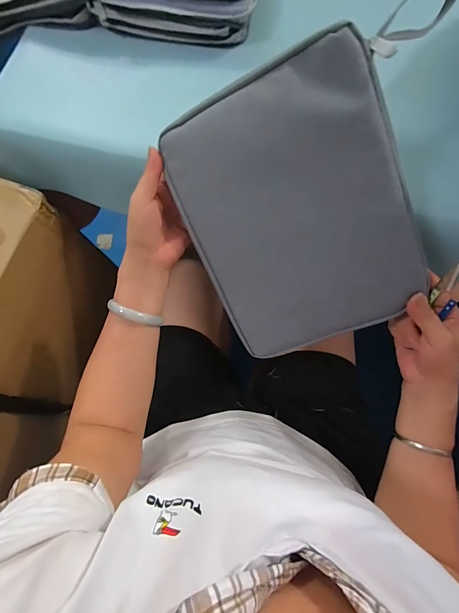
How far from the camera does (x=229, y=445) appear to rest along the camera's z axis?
1.231 feet

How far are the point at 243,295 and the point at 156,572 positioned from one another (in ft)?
0.853

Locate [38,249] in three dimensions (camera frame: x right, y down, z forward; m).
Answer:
(-0.278, -0.082, 0.455)

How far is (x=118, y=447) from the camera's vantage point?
1.056 feet

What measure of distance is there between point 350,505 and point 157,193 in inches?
13.95

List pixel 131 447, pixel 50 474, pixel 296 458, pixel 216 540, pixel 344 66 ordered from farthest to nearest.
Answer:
pixel 296 458
pixel 131 447
pixel 344 66
pixel 50 474
pixel 216 540

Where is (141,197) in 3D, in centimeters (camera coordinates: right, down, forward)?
(-9.2, -11.4, 33.0)

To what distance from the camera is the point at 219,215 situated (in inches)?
13.48

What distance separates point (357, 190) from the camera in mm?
304

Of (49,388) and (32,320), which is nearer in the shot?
(32,320)

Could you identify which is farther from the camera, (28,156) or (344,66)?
(28,156)

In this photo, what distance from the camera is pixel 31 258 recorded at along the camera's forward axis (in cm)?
44.9

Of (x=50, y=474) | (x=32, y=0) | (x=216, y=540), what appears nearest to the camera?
(x=216, y=540)

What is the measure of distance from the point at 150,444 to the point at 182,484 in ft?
0.687

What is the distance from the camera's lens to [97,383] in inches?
13.60

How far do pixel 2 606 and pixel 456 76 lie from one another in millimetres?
662

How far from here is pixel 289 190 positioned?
326 millimetres

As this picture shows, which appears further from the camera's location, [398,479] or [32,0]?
[32,0]

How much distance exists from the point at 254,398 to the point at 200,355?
0.355ft

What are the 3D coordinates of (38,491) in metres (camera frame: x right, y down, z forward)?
(-0.136, 0.132, 0.224)

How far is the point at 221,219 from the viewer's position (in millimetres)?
344

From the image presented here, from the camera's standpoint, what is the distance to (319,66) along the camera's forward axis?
0.276 meters

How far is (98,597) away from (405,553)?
20.1 centimetres
